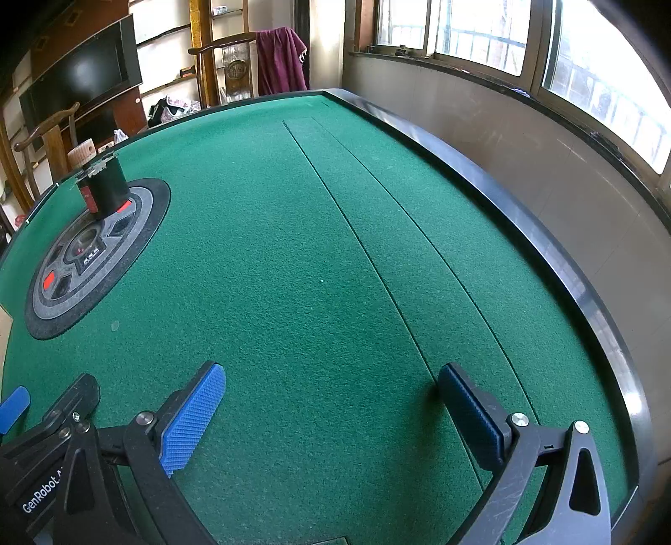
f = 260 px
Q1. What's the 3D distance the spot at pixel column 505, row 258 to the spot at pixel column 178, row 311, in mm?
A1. I get 219mm.

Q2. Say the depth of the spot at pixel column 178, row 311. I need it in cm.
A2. I'd say 12.9cm.

